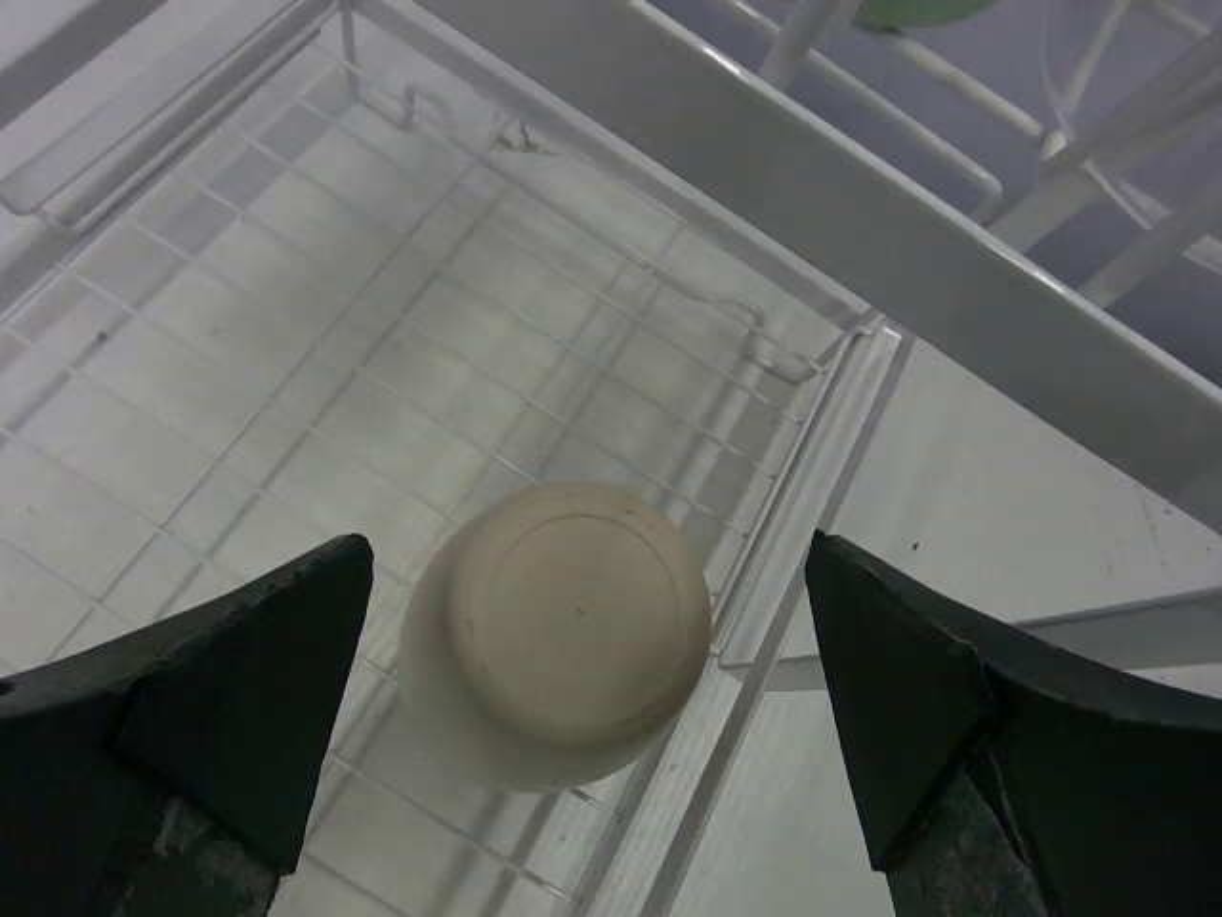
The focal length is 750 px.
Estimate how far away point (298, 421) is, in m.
0.292
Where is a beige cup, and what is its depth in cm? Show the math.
Pixel: (564, 640)
Endpoints: (440, 550), (666, 731)
Size in the image = √((666 - 440)² + (731 - 550)²) = 290 px
Physical size ≈ 5.8 cm
Distance = focal length · physical size / size in the image = 750 · 5.8 / 290 = 15.0 cm
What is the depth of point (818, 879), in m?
0.283
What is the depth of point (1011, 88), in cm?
36.9
